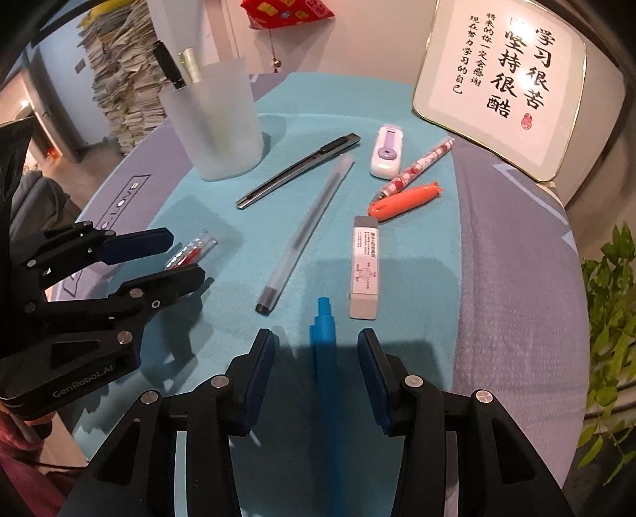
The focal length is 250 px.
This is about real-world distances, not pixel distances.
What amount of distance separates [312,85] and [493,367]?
0.401 metres

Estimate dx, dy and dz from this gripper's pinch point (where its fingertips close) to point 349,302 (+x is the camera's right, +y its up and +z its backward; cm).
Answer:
(1.8, 1.9, -0.8)

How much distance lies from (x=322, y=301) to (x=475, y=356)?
0.096 meters

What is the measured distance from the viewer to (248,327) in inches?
5.26

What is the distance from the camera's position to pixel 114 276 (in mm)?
158

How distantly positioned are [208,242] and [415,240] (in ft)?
0.472

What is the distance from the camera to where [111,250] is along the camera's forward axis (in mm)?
115

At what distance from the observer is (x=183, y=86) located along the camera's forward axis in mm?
141

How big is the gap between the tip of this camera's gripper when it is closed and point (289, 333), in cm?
1.6

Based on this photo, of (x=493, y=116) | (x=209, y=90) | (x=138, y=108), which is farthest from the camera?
(x=138, y=108)

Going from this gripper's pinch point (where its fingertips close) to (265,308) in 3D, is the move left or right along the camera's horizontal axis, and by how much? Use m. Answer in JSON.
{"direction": "left", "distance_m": 0.029}

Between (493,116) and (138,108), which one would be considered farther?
(138,108)

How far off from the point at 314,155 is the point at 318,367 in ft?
0.541

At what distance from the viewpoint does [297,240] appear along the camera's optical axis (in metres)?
0.158

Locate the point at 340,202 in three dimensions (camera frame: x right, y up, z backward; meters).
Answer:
(0.017, 0.050, -0.173)

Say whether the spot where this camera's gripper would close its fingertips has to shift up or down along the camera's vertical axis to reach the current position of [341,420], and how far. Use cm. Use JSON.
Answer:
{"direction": "down", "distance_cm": 3.9}

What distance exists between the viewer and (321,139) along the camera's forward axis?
21.4 centimetres

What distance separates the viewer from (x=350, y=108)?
0.803 ft

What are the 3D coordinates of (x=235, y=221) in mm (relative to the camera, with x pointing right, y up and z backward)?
(-60, 37, -172)

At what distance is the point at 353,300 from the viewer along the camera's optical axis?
0.422ft

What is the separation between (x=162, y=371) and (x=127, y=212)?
176 millimetres

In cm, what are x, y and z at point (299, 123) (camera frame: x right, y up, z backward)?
(-1.8, 16.2, -23.3)

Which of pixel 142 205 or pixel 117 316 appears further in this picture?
pixel 142 205

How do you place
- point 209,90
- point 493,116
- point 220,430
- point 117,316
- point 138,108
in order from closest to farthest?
point 220,430 < point 117,316 < point 209,90 < point 493,116 < point 138,108

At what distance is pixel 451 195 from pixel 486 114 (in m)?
0.135

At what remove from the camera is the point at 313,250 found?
0.509ft

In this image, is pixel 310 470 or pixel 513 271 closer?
pixel 310 470
